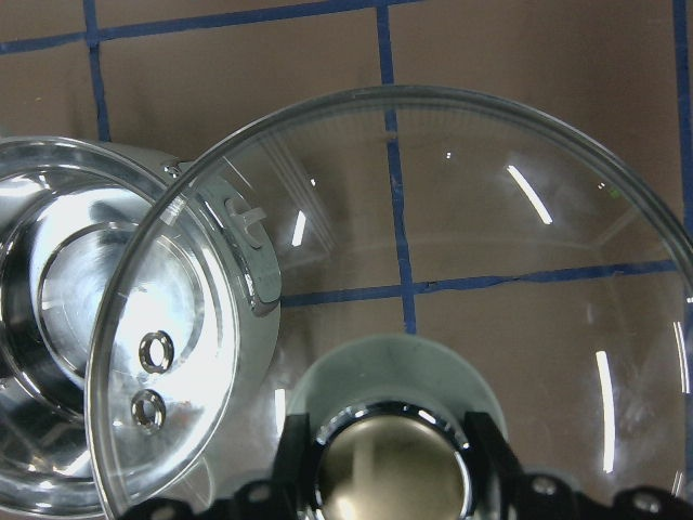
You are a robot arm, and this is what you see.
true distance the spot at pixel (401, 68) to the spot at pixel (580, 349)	28.0cm
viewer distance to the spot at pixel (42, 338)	39.8cm
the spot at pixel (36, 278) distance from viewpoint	38.7cm
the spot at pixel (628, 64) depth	40.5cm
